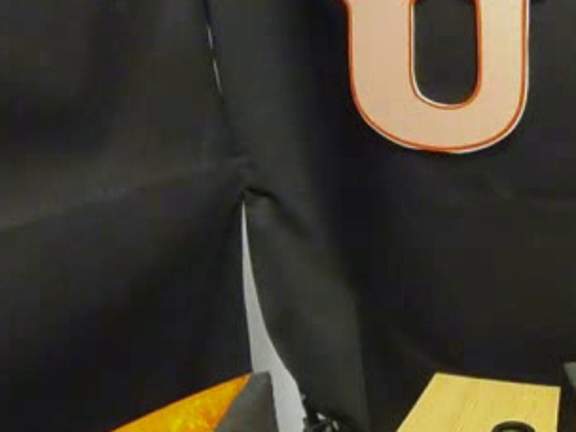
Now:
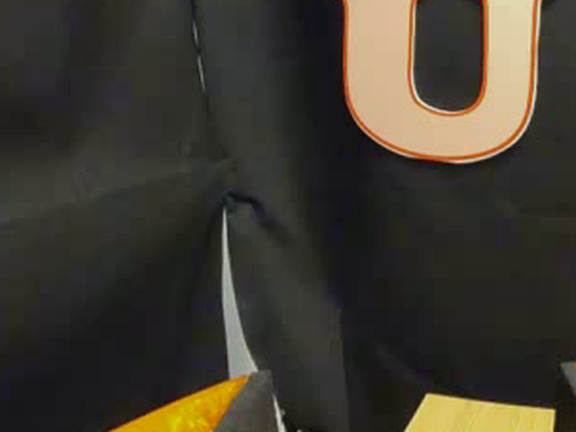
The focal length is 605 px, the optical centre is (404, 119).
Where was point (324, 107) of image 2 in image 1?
[333, 104]
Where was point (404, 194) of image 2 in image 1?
[410, 183]
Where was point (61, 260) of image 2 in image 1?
[92, 252]
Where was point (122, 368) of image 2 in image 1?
[150, 352]
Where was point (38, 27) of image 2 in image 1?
[63, 39]
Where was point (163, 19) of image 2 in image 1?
[179, 27]
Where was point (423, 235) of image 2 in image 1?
[429, 222]
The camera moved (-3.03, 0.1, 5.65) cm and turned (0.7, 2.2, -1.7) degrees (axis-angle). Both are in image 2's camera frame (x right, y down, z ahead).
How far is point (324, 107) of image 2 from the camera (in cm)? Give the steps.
Same point in image 1: (333, 104)
Lens distortion: small
Corrected for the turn = (333, 104) rotated by (-0.7, -2.2, 1.7) degrees = (310, 109)
Parallax in x = 310 - 324 = -14 px
Pixels from centre = 310 - 404 = -94 px
Depth = (focal length * move right - pixels from centre * move ahead) / parallax = (605 * (-3.03) - (-94) * 5.65) / (-14) = (-1833.15 - (-531.1)) / (-14) = -1302.05 / (-14) = 93.0 cm
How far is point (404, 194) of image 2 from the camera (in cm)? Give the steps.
Same point in image 1: (410, 183)
Lens distortion: too large to triangulate
Depth by eye ≈ 86.6 cm
